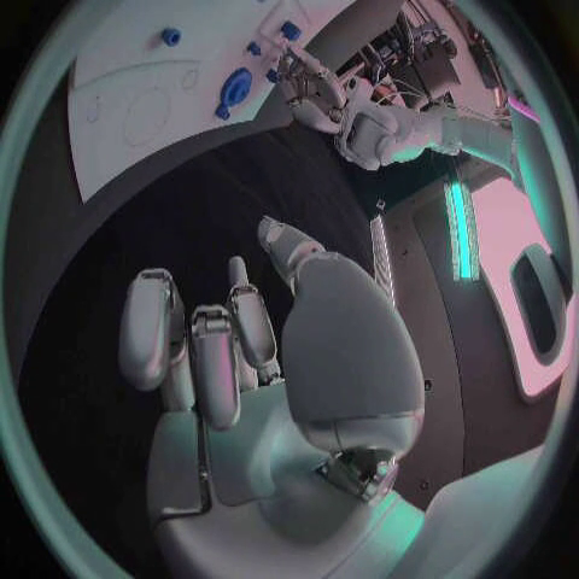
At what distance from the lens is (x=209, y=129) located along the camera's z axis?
221 millimetres

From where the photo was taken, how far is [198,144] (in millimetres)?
245

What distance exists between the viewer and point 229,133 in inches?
12.29

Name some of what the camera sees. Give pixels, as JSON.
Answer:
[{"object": "teal strip light", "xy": [456, 211]}]

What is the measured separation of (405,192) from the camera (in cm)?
236.3

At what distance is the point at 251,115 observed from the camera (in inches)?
11.92

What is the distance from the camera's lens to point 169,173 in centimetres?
22.4

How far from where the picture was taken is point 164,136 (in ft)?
0.48

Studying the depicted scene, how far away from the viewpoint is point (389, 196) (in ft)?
8.11
